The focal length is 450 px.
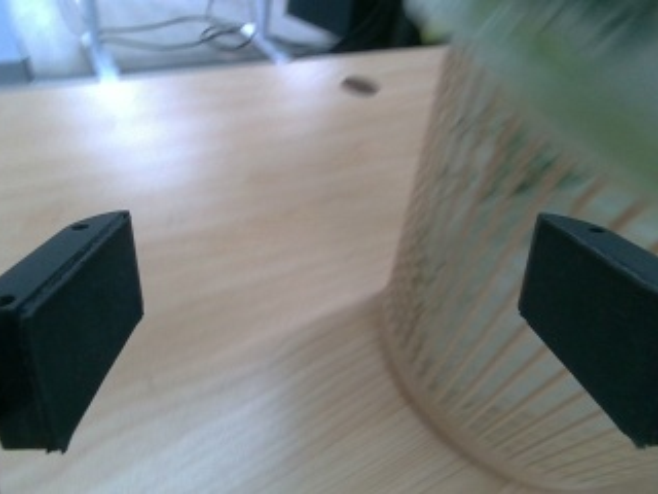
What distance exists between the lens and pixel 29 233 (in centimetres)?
31.3

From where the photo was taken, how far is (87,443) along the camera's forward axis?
8.98 inches

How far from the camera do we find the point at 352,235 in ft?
1.249

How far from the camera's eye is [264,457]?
0.795 feet

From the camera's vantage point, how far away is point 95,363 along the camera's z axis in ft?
0.262

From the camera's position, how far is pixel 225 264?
0.331m

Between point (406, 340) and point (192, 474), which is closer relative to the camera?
point (192, 474)

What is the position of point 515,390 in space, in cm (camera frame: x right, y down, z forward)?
(8.9, 6.9, 21.9)

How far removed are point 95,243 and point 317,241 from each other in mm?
287

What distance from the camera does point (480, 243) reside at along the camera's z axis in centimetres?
19.1

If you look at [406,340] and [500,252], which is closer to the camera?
[500,252]

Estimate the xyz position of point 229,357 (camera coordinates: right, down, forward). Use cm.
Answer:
(-6.3, 7.0, 27.9)

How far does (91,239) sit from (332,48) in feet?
7.111

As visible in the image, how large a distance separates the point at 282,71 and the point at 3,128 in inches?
12.65

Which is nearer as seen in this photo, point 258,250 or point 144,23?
point 258,250

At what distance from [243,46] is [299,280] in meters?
1.953

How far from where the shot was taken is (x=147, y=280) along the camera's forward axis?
1.005 feet

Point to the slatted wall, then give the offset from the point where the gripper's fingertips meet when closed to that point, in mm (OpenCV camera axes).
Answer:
(476,340), offset (71, 50, 110)
